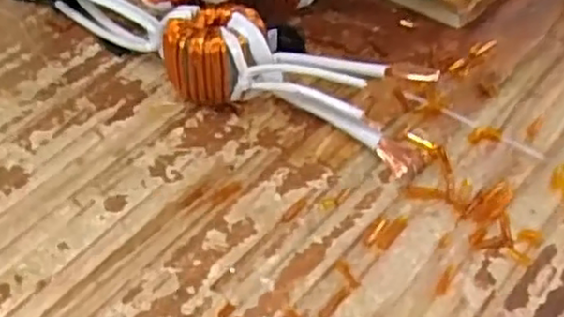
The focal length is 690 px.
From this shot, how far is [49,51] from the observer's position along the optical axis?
2.106 feet

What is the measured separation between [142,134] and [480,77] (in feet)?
0.941

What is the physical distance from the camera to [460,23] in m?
0.631

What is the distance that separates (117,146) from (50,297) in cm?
14.1

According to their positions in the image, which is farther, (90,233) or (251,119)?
(251,119)

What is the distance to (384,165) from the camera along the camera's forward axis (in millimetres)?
524

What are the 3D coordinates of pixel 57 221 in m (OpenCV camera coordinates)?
(-0.165, 0.047, 0.505)

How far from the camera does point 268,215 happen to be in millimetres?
498

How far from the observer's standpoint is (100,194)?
20.48 inches

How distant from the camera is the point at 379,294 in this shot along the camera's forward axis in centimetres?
45.0

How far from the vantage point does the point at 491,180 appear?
0.512 m

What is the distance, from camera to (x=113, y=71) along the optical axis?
619mm

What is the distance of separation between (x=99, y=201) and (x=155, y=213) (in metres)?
0.047

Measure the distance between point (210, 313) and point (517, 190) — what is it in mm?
235

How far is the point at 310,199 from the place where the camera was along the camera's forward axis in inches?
19.99

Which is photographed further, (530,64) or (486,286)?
(530,64)

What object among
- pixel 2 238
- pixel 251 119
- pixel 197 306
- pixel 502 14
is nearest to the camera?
pixel 197 306

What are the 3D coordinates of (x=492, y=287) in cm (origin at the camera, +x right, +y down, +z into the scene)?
(13.4, 8.2, 44.9)

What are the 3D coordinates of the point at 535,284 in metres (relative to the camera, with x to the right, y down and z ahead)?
(0.161, 0.080, 0.449)

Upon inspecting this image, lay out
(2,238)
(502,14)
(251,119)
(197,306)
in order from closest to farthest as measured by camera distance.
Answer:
(197,306)
(2,238)
(251,119)
(502,14)

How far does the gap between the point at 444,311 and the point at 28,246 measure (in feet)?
0.949

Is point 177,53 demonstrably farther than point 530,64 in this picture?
No

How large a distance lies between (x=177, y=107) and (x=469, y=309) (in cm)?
28.5
